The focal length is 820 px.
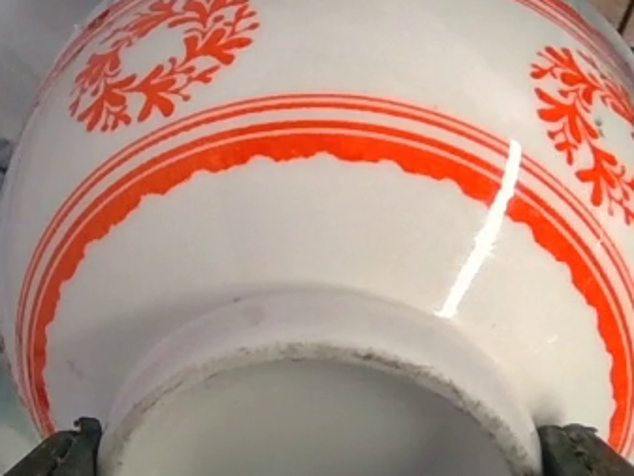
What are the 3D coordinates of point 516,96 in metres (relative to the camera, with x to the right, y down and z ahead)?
(0.023, -0.016, 0.094)

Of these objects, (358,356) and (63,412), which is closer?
(358,356)

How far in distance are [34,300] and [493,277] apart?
0.188 ft

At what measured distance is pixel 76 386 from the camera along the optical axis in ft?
0.33

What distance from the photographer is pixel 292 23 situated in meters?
0.09

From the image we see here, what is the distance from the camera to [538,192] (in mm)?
93

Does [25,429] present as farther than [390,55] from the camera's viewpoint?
Yes

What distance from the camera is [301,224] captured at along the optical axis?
0.291 ft

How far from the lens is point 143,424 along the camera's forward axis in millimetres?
86

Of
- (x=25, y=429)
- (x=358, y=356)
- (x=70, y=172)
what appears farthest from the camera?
(x=25, y=429)

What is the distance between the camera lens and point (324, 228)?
8.8 centimetres

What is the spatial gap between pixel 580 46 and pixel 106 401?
7.4cm

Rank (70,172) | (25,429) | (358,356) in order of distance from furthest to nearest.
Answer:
(25,429) → (70,172) → (358,356)

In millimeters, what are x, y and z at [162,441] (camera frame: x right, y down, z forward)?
(-17, 22, 89)

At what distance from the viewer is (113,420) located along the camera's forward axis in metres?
0.09

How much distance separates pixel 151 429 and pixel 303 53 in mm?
45

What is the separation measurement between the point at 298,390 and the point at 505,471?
2.3 centimetres

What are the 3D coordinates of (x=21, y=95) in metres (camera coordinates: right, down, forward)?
(-0.120, -0.058, 0.325)

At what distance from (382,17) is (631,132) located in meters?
0.04

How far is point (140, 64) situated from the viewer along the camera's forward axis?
0.10m

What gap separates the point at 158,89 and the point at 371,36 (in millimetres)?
26

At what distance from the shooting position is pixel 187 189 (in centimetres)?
9.2

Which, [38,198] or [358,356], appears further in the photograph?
[38,198]
